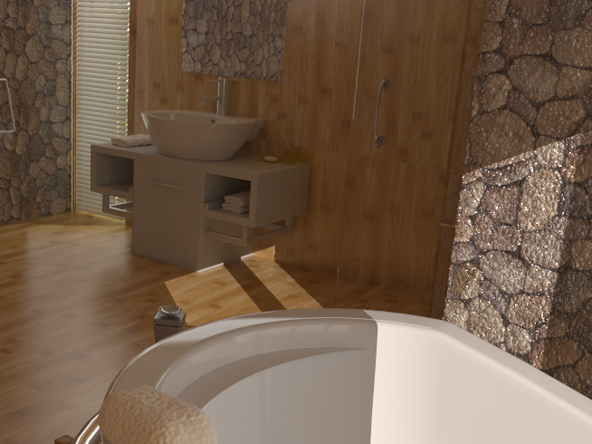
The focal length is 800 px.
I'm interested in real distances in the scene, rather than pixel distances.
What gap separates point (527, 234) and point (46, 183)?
3457 mm

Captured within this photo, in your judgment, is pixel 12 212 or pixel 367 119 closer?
pixel 367 119

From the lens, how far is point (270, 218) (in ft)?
13.4

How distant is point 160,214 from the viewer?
168 inches

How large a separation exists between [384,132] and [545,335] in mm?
1162

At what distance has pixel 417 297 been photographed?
357 centimetres

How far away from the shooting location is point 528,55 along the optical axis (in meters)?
2.42

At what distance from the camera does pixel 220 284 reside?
4.01m

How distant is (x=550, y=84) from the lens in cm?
240

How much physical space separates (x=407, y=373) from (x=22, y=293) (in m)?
2.54

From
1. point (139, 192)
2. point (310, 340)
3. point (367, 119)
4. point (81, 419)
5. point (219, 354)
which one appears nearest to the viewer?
point (219, 354)

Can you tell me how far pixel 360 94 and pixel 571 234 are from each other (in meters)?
1.14

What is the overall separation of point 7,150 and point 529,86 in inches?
132

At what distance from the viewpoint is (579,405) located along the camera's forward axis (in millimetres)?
1476

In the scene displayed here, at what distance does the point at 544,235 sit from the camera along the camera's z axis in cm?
247

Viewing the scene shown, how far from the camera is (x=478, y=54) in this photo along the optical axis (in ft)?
8.19

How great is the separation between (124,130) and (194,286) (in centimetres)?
146

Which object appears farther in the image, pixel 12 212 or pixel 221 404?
pixel 12 212

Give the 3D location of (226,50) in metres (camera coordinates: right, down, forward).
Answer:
(-0.39, -0.95, 4.48)

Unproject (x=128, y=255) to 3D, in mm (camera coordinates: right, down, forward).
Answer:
(-928, 183, 4412)

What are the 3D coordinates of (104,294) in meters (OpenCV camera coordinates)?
(-0.90, 0.34, 3.73)

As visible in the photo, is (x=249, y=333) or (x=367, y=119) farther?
(x=367, y=119)

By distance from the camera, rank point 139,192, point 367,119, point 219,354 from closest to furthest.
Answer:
1. point 219,354
2. point 367,119
3. point 139,192
